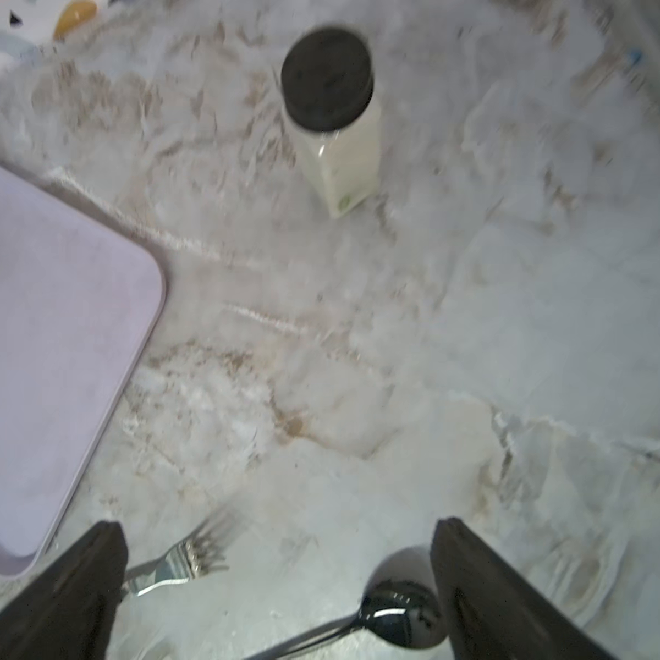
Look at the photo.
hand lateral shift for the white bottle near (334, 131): right by 1 inch
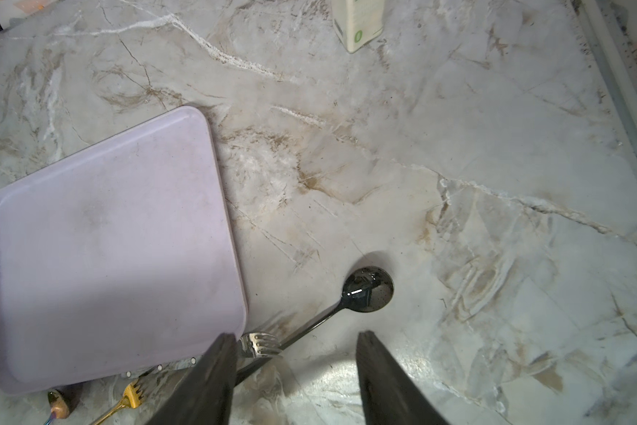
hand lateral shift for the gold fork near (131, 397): left by 8 inches
